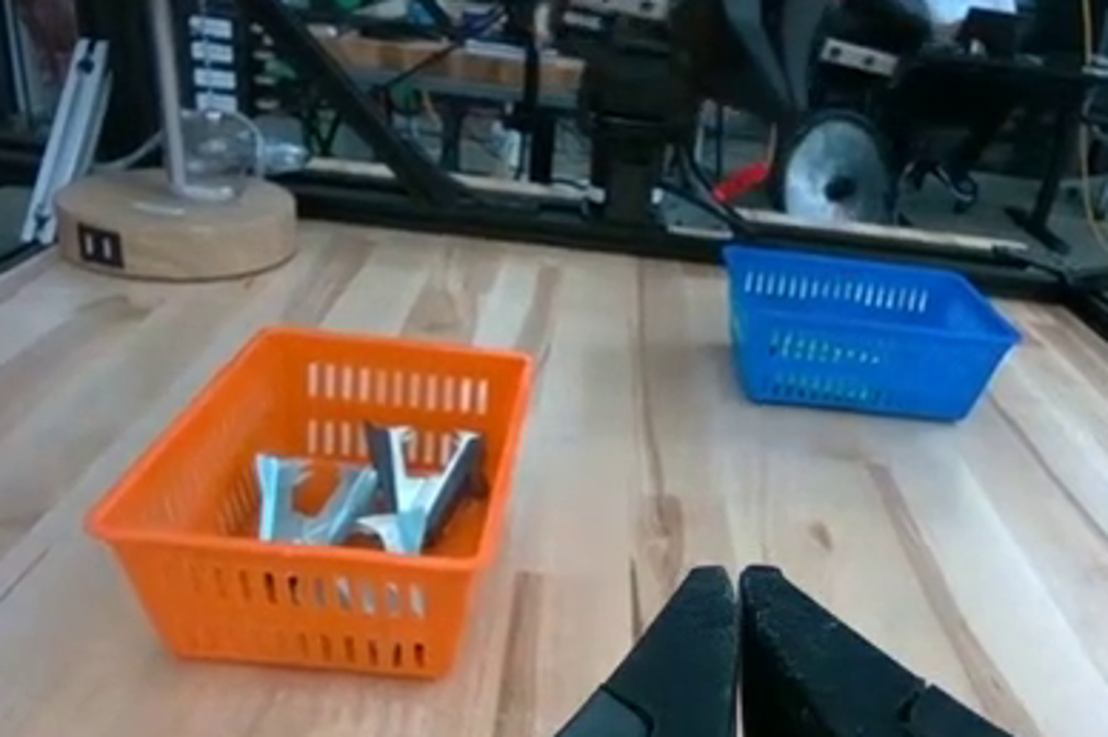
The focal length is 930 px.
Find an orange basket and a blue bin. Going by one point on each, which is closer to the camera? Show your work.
Orange basket: pixel (358, 609), depth ≈ 28.2 cm
Blue bin: pixel (878, 338), depth ≈ 48.3 cm
Comparison: 28.2 < 48.3
Closer: orange basket
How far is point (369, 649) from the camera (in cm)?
29.2
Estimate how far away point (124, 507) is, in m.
0.275
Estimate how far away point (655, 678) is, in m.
0.077
